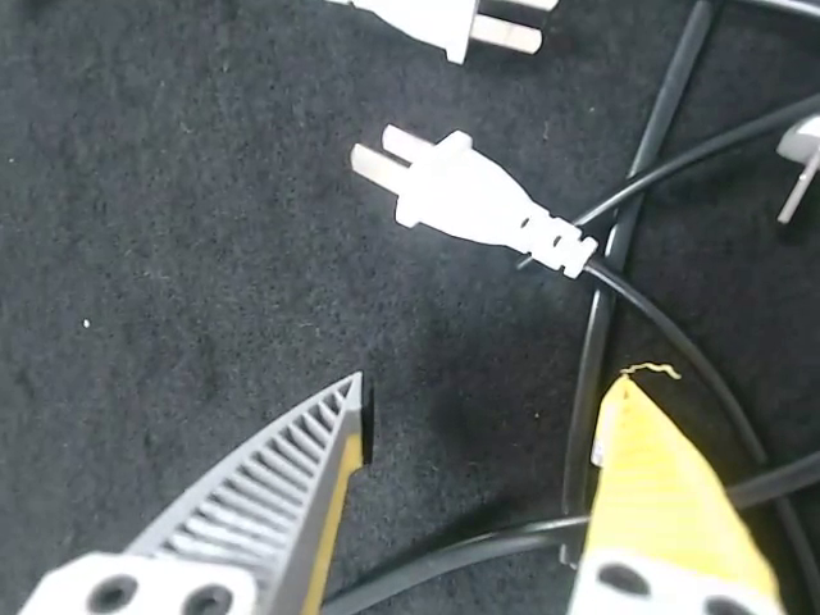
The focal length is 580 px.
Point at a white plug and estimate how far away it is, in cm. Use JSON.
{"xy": [454, 191], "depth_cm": 11.8}
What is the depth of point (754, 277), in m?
0.117
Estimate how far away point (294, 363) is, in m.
0.148
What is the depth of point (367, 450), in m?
0.116
